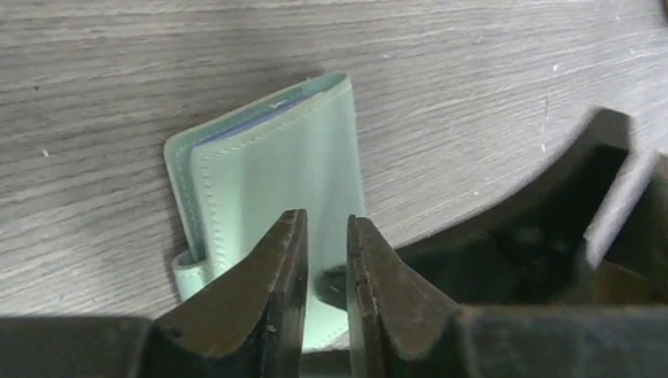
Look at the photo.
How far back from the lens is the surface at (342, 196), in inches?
Roughly 8.9 inches.
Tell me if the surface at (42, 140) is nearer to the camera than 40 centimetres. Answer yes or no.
Yes.
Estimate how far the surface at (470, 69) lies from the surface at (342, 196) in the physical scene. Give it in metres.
Roughly 0.112 metres.
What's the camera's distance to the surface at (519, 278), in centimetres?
Roughly 18.3 centimetres.
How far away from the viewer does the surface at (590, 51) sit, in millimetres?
Roughly 389 millimetres.
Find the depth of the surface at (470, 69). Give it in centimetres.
Roughly 29.1 centimetres.
